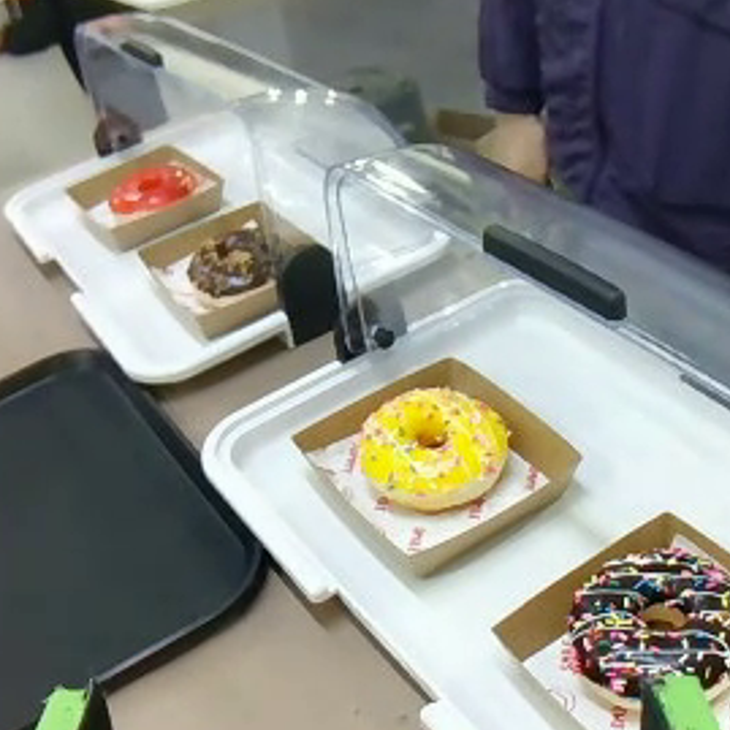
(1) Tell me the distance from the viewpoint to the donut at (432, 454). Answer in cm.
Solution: 59.9 cm
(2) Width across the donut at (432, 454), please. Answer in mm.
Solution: 91 mm
